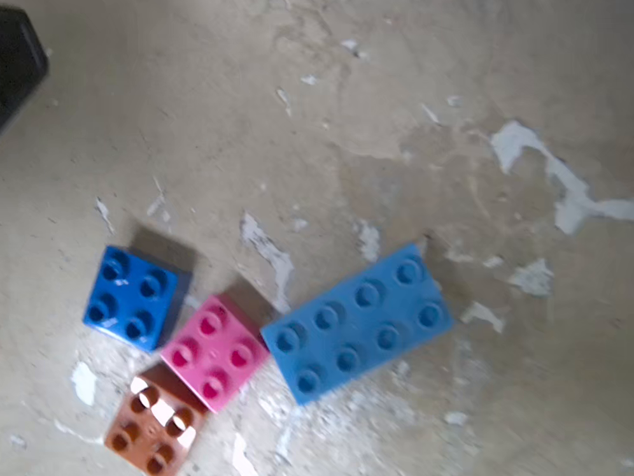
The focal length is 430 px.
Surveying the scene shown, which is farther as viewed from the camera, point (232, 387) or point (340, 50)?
point (340, 50)

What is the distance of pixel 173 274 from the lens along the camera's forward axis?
0.16m

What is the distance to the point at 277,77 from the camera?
0.18 m

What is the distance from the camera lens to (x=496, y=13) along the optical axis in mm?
184

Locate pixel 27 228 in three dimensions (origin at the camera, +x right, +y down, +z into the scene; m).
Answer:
(-0.131, -0.004, 0.181)

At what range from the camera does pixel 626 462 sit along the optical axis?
172 millimetres

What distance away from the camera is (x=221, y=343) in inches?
6.26

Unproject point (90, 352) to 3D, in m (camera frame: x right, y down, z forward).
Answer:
(-0.102, 0.048, 0.178)

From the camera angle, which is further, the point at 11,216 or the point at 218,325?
the point at 11,216

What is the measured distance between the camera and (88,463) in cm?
17.4

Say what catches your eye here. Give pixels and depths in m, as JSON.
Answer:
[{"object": "blue square brick", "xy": [132, 299], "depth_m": 0.160}, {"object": "long blue brick", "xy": [360, 322], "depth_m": 0.158}]

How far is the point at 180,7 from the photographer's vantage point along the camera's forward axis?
186 millimetres

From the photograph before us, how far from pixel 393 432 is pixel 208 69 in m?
0.16

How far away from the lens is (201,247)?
18.0 centimetres

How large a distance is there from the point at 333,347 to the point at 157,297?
0.226 feet

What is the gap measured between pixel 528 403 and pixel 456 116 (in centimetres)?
10.8

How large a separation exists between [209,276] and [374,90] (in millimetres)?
97
